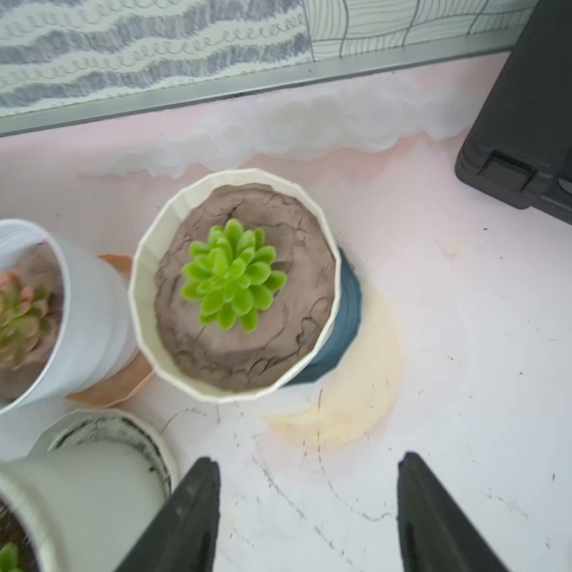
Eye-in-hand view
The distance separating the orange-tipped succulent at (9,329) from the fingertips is 26.5 cm.
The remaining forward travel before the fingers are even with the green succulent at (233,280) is 13.3 cm.
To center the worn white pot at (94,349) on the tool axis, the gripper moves 15.6 cm to the left and 8.7 cm down.
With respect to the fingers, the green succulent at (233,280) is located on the left.
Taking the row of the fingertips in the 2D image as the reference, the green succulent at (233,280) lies above it.
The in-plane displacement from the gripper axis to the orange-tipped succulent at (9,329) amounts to 20.9 cm to the left and 6.7 cm down.
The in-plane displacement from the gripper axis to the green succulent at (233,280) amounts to 4.4 cm to the left and 2.1 cm down.
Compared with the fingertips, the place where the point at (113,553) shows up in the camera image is lower.
